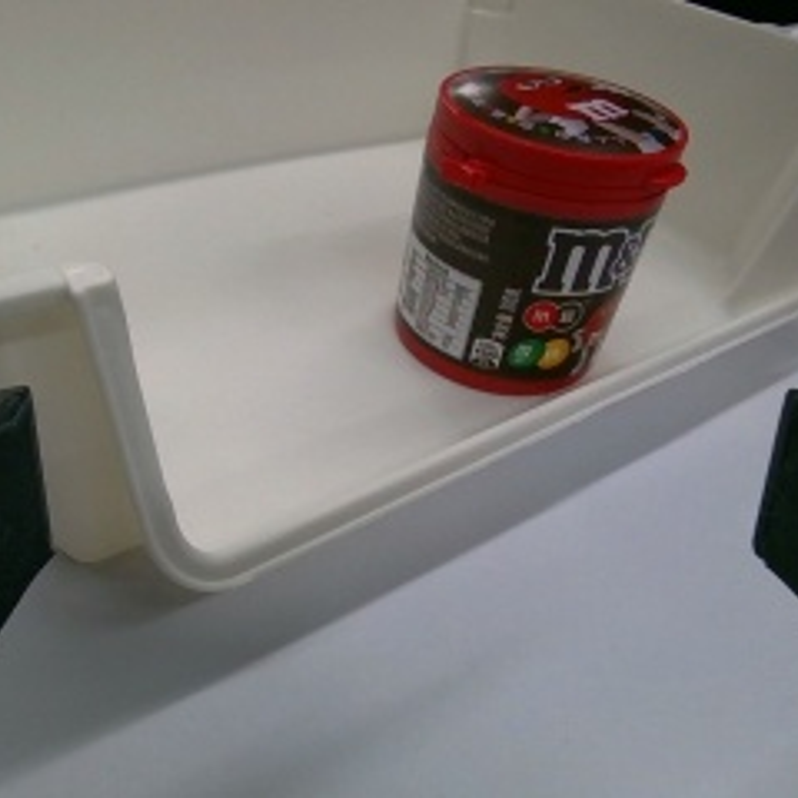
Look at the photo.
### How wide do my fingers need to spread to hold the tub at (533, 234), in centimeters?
Close to 6.2 centimeters.

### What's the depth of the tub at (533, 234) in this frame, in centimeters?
The tub at (533, 234) sits about 18.1 centimeters away.

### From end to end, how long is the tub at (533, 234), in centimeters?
Probably 8.9 centimeters.

